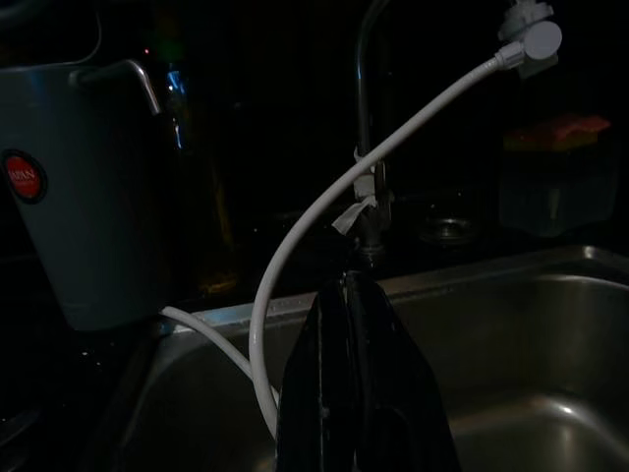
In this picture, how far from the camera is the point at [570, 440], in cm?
45.9

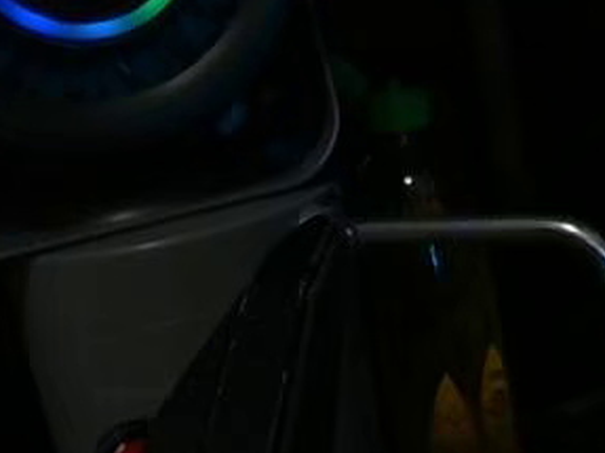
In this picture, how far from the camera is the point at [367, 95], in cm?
38.8

